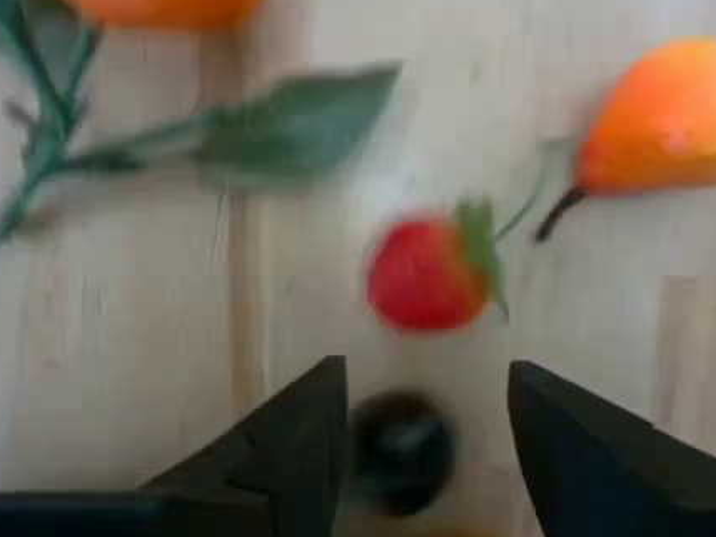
Q1. Is the orange pear at column 675, row 117 closer to the image's right edge than to its left edge?
A1. yes

Q2. Which way should I slide the crop box to centre the orange pear at column 675, row 117, right or left?
A2. right

Q3. In top-left-origin pixel coordinates, would checking whether the y of the small strawberry at column 424, row 274 is below the y of the small dark round fruit at column 403, row 452 numerically return true?
A3. yes

